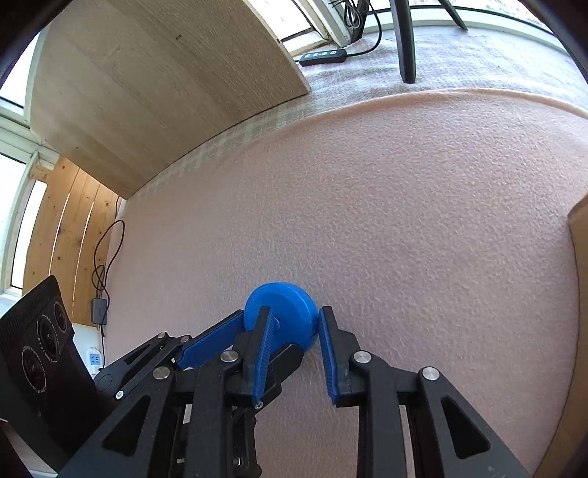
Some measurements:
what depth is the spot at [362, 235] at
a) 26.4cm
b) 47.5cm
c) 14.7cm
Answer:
c
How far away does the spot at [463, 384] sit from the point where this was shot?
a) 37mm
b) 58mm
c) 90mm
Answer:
c
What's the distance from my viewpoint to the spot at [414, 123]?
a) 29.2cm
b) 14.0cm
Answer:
b
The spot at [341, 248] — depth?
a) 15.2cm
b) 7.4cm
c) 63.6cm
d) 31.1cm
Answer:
a
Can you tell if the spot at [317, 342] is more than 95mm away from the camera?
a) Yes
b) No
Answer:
a
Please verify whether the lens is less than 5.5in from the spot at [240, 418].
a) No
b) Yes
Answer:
b
